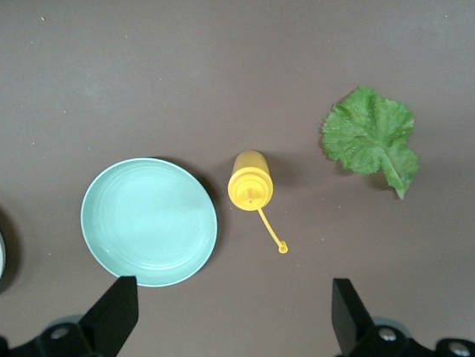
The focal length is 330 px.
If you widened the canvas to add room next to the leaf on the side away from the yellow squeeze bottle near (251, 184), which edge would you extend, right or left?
right
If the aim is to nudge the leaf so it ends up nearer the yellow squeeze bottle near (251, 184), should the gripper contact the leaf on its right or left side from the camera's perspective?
right
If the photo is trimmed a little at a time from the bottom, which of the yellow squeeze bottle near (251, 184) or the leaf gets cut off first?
the yellow squeeze bottle
